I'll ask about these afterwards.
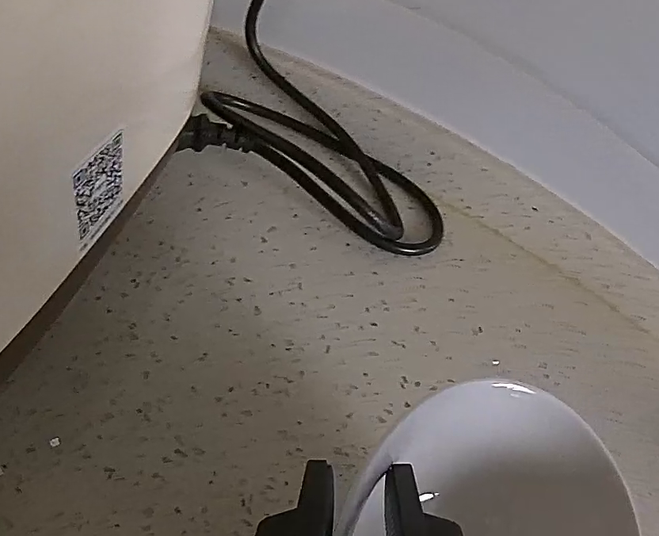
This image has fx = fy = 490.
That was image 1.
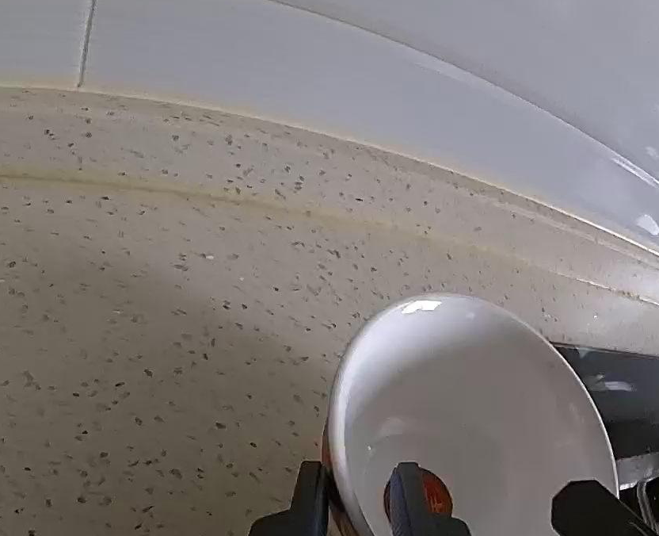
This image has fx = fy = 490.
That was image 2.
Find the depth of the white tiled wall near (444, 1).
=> 17.2 centimeters.
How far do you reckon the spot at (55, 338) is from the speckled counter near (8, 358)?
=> 1.8 centimeters.
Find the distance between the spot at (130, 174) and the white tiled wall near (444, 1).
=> 14.5 centimeters.
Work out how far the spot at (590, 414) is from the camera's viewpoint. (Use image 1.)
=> 22.0 centimeters.
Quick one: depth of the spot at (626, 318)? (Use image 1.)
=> 28.3 centimeters.
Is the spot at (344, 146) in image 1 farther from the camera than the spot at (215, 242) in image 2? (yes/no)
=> Yes.
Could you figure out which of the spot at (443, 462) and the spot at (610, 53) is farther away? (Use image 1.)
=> The spot at (610, 53).
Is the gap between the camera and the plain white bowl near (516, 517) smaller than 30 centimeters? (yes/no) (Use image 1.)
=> Yes.
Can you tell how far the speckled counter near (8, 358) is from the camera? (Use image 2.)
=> 13.7 centimeters.
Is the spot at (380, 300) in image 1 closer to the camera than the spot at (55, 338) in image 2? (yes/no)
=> No.
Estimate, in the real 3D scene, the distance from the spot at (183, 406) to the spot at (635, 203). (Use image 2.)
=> 30.0 centimeters.
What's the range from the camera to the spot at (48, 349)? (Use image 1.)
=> 15.6 centimeters.
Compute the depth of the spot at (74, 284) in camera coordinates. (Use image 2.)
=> 16.4 centimeters.
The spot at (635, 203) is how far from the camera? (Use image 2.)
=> 28.4 centimeters.
